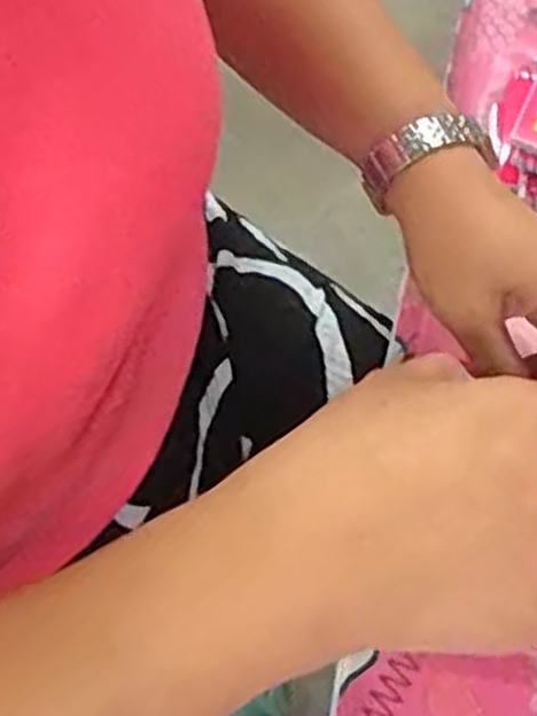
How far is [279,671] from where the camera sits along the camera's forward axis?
24.3 centimetres

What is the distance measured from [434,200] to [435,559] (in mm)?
184

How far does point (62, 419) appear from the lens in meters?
0.305

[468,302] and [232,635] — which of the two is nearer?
[232,635]

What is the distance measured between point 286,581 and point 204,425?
254mm

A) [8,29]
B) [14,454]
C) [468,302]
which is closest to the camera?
[8,29]

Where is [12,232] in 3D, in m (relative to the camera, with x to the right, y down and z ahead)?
(-0.069, -0.034, 0.256)

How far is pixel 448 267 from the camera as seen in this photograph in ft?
1.245

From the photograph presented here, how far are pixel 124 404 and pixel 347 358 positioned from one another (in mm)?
219

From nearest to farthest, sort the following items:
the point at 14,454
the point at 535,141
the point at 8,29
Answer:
the point at 8,29 → the point at 14,454 → the point at 535,141

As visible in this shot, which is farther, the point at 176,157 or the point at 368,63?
the point at 368,63

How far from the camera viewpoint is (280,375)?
20.14 inches

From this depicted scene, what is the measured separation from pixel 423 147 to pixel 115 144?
0.154 meters

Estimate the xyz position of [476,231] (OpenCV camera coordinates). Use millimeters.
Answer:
(87, -53, 374)

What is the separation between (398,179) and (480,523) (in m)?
0.186

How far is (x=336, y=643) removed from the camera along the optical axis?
0.244 m

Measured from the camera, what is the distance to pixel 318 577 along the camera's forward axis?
0.809 ft

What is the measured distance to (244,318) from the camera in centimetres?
52.0

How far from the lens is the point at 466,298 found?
1.235 ft

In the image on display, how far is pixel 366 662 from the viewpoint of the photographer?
0.428 meters

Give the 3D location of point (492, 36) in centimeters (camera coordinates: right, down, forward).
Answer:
(13.8, -19.8, 55.1)

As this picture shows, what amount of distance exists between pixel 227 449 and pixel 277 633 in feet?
0.845
